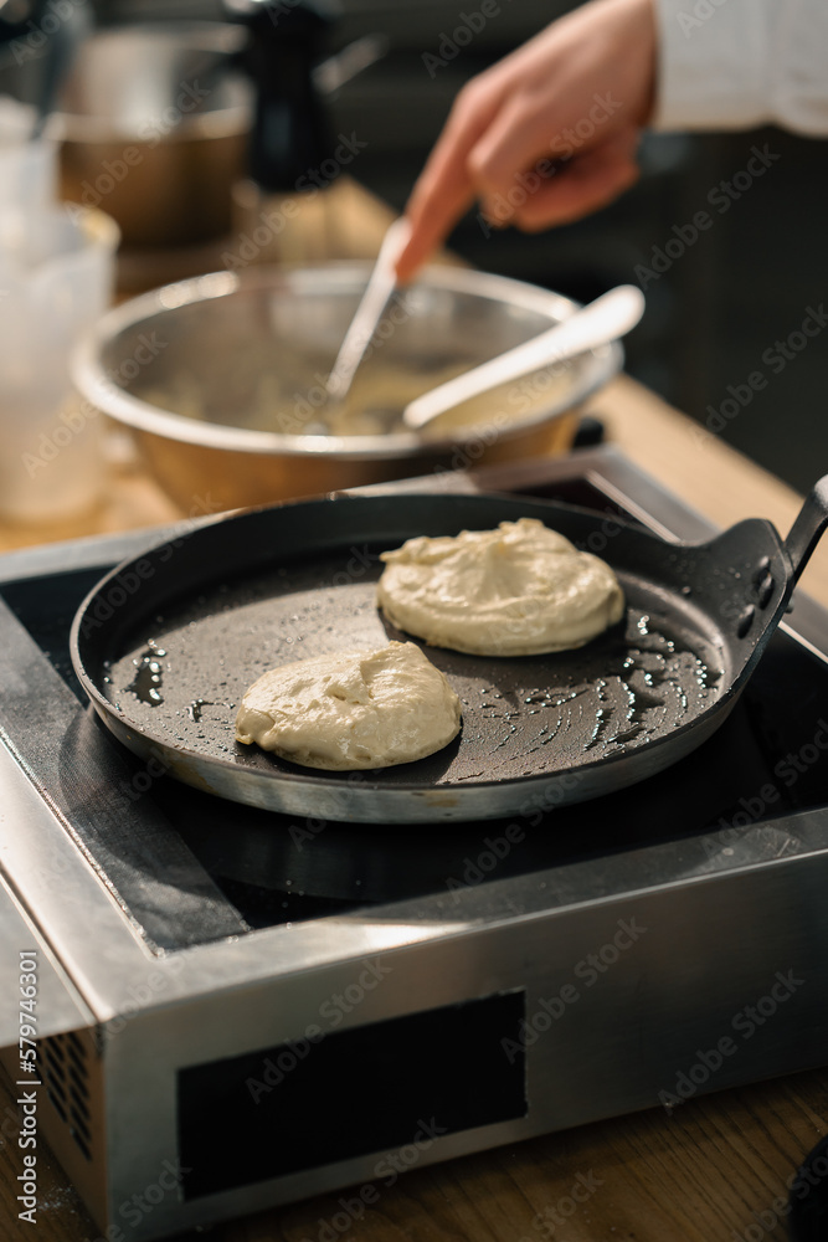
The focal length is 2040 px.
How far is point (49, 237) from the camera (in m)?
1.158
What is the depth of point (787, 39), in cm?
102.2
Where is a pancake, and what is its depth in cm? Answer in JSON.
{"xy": [499, 590], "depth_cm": 83.7}
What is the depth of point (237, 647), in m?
0.824
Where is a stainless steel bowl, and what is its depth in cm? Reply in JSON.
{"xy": [279, 360], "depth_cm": 113.9}
